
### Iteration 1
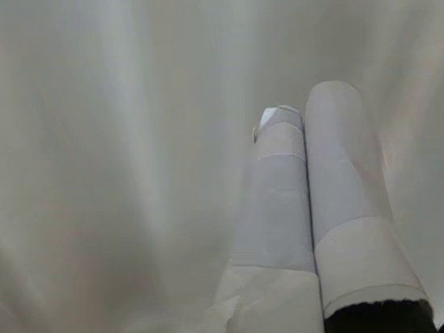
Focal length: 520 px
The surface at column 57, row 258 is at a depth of seventy-three centimetres.
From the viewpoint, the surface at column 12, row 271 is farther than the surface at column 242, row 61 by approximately twenty-eight centimetres.
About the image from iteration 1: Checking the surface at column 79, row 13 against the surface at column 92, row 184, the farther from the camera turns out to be the surface at column 92, row 184.

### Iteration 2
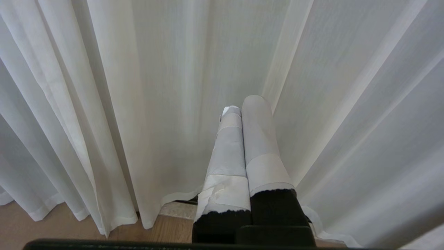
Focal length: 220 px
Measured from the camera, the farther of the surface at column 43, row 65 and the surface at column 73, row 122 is the surface at column 73, row 122.
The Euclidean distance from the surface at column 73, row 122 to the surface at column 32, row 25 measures twenty-three centimetres.
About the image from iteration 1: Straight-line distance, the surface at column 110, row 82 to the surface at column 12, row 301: forty-seven centimetres.
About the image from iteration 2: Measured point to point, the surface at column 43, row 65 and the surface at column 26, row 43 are four centimetres apart.
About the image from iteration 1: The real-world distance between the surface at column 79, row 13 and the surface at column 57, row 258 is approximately forty-two centimetres.
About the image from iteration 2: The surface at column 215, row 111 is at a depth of sixty-one centimetres.
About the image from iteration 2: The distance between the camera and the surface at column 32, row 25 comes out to forty-two centimetres.
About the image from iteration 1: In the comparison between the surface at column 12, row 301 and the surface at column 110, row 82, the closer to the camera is the surface at column 110, row 82.
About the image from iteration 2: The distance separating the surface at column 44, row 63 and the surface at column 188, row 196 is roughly seventy-three centimetres.
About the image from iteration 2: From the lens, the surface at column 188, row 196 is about one hundred centimetres away.
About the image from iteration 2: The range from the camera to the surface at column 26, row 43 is forty-three centimetres.
